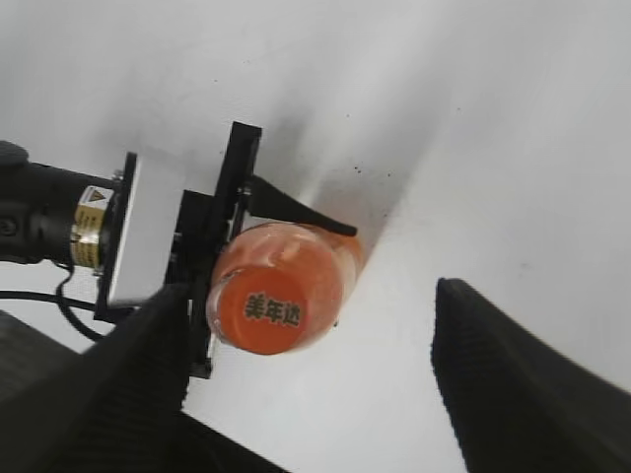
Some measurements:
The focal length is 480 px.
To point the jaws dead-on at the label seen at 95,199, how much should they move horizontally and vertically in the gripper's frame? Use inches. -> In gripper coordinates, pointing the fingers straight at the label seen at 95,199 calls for a shift of 4.7 in to the left and 1.2 in down.
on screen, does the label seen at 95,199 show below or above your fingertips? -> The label seen at 95,199 appears above the fingertips in the picture.
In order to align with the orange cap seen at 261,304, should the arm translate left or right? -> Left, no doubt.
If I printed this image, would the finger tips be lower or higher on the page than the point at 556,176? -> In the image, the finger tips appear lower than the point at 556,176.
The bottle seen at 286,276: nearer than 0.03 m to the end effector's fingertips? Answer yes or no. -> no
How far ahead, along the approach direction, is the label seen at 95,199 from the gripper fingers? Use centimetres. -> 15.9 cm more.
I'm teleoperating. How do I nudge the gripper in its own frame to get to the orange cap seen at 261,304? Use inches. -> It's 0.7 in to the left, 0.8 in down and 1.5 in forward.
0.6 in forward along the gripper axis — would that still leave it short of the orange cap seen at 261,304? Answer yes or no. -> yes
